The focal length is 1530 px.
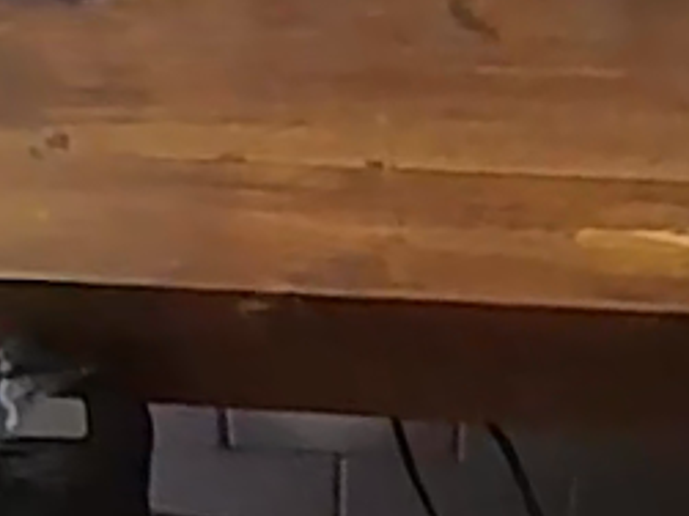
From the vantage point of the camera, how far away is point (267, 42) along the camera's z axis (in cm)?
70.5

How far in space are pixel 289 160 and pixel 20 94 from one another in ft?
0.42

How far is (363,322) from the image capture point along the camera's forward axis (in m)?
0.59

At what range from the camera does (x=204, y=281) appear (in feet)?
1.93

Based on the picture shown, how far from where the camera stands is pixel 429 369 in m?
0.62

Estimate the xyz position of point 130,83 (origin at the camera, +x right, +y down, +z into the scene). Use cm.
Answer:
(-9.4, -7.7, 67.9)

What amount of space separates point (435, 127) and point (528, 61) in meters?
0.06

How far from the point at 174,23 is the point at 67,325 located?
170 millimetres

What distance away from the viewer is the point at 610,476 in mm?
1285

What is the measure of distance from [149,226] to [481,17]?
0.20 metres

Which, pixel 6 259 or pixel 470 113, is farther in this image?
pixel 470 113

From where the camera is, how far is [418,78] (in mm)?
681

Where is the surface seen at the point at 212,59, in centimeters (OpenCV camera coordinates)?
(-5.9, -9.0, 69.2)

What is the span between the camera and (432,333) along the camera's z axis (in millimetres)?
598

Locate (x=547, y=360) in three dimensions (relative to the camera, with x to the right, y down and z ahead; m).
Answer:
(0.081, 0.041, 0.610)

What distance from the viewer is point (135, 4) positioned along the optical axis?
2.350 feet

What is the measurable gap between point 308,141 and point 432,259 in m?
0.09

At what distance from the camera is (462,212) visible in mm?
620

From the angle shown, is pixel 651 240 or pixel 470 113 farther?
pixel 470 113

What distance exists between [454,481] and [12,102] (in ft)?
2.30
